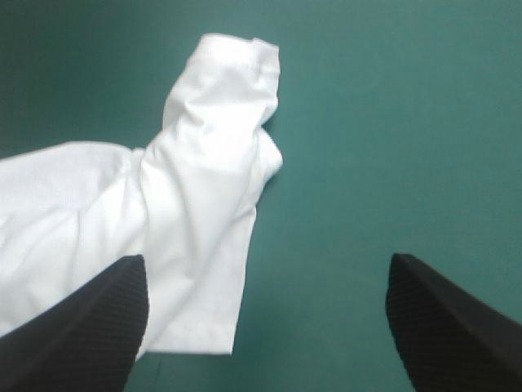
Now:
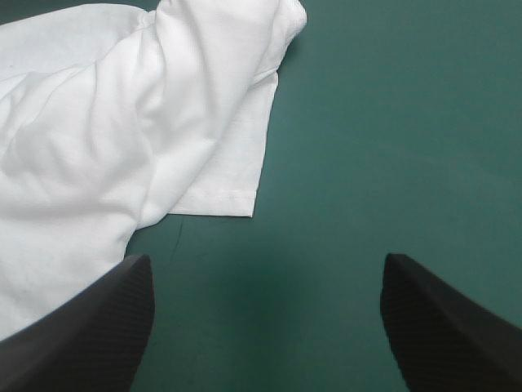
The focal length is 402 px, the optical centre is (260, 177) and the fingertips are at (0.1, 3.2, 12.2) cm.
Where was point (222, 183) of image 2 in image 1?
[202, 317]
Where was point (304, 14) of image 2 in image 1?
[280, 158]
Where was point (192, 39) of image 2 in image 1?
[174, 189]
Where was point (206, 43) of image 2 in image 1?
[188, 194]
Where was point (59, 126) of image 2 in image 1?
[40, 278]
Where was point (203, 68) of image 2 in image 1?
[184, 214]
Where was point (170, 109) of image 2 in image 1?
[151, 253]
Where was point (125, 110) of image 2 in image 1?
[106, 262]
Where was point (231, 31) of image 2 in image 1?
[211, 183]
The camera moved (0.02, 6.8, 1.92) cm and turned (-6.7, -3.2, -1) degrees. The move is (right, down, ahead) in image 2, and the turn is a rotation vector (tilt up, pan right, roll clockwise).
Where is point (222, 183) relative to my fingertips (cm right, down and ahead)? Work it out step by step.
Same point in image 1: (202, 317)
Lens distortion: small
With the camera's turn undone = (202, 317) rotated by (6.7, 3.2, 1) degrees = (224, 265)
Disparity in y = 265 - 183 = 82 px
Pixels from centre = 265 - 177 = 88 px
Depth = (focal length · move down - pixels from centre · move ahead) / disparity = (402 · 6.8 - 88 · 1.92) / 82 = (2733.6 - 168.96) / 82 = 2564.64 / 82 = 31.3 cm
Right of the camera = (x - centre x) · depth / focal length = (222 - 260) · 31.3 / 402 = -3.0 cm
Down from the camera = (y - centre y) · depth / focal length = (183 - 177) · 31.3 / 402 = 0.5 cm
From the fingertips = (right, down, depth) - fingertips = (-3.0, 0.5, 31.3) - (0.1, 3.2, 12.2) = (-3.1, -2.7, 19.1) cm
Between the fingers? no
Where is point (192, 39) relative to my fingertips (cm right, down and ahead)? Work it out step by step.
Same point in image 1: (174, 189)
Lens distortion: small
With the camera's turn undone = (174, 189) rotated by (6.7, 3.2, 1) degrees = (197, 141)
Disparity in y = 141 - 39 = 102 px
Pixels from centre = 141 - 177 = -36 px
Depth = (focal length · move down - pixels from centre · move ahead) / disparity = (402 · 6.8 - (-36) · 1.92) / 102 = (2733.6 - (-69.12)) / 102 = 2802.72 / 102 = 27.5 cm
Right of the camera = (x - centre x) · depth / focal length = (192 - 260) · 27.5 / 402 = -4.7 cm
Down from the camera = (y - centre y) · depth / focal length = (39 - 177) · 27.5 / 402 = -9.4 cm
From the fingertips = (right, down, depth) - fingertips = (-4.7, -9.4, 27.5) - (0.1, 3.2, 12.2) = (-4.8, -12.6, 15.3) cm
Between the fingers? no
